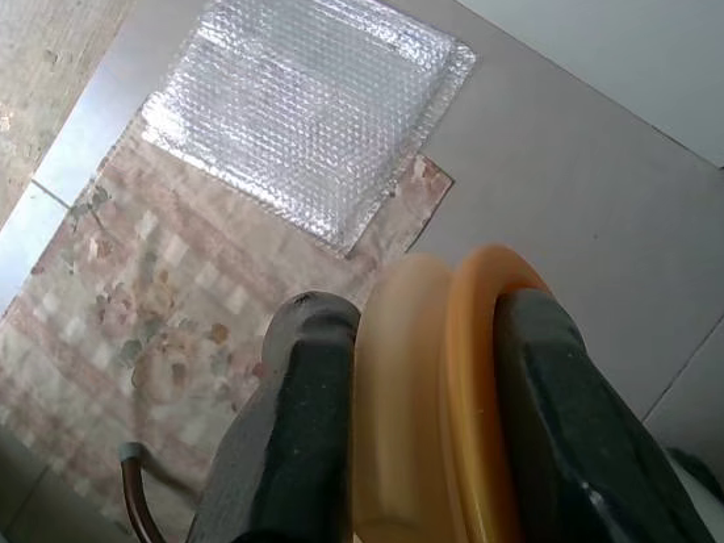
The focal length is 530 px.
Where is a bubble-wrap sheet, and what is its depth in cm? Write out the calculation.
Pixel: (304, 95)
Edge pixels: (196, 28), (413, 155)
Size in the image = √((413 − 196)² + (155 − 28)²) = 251 px
Real size ≈ 32.8 cm
Distance from the camera = focal length × real size / size in the image = 530 × 32.8 / 251 = 69.3 cm
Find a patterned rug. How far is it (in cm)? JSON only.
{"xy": [129, 338], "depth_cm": 71.9}
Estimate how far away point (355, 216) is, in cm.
66.4
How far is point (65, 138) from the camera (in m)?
0.718
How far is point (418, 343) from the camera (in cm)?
8.3
